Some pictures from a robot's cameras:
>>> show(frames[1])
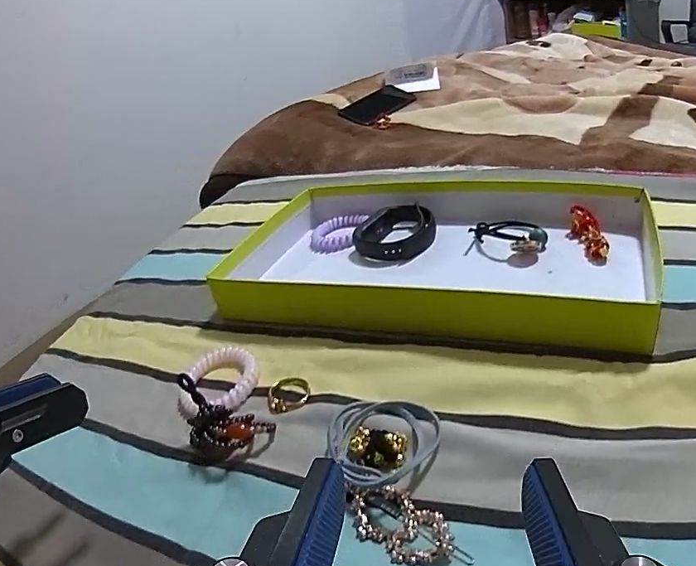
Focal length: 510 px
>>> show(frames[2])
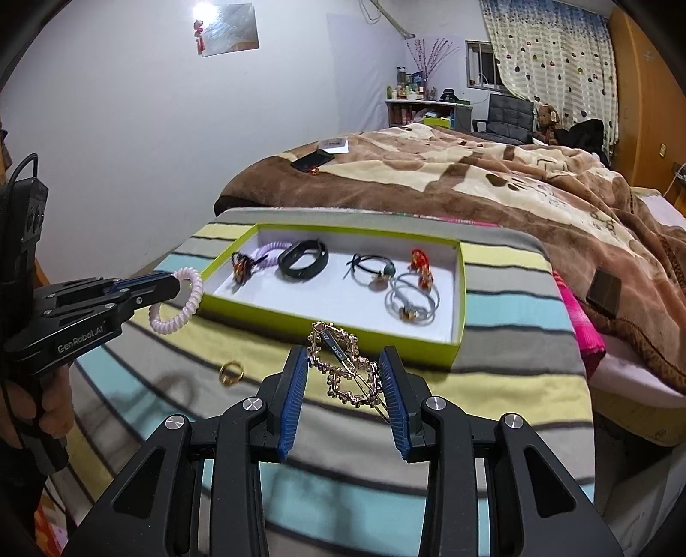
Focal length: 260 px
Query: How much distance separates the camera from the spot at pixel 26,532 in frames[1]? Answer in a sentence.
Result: The distance from the camera to the spot at pixel 26,532 in frames[1] is 21.6 cm.
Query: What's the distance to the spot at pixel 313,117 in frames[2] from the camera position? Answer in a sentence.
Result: The z-distance from the camera to the spot at pixel 313,117 in frames[2] is 164.7 cm.
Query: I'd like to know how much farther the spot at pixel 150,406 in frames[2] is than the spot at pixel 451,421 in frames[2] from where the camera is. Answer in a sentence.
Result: The offset in depth of the spot at pixel 150,406 in frames[2] relative to the spot at pixel 451,421 in frames[2] is 11.5 cm.
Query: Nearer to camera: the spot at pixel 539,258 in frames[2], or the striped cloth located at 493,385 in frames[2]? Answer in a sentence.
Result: Comparing the spot at pixel 539,258 in frames[2] with the striped cloth located at 493,385 in frames[2], the nearer to the camera is the striped cloth located at 493,385 in frames[2].
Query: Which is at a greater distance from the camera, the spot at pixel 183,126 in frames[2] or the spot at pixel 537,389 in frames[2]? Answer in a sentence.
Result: Of the spot at pixel 183,126 in frames[2] and the spot at pixel 537,389 in frames[2], the one farther from the camera is the spot at pixel 183,126 in frames[2].
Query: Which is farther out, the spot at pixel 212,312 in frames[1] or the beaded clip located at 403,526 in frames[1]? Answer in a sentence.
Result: Of the spot at pixel 212,312 in frames[1] and the beaded clip located at 403,526 in frames[1], the more remote from the camera is the spot at pixel 212,312 in frames[1].
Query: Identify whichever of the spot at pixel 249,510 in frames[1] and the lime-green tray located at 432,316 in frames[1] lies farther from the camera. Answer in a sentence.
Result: Of the pair the spot at pixel 249,510 in frames[1] and the lime-green tray located at 432,316 in frames[1], the one farther out is the lime-green tray located at 432,316 in frames[1].
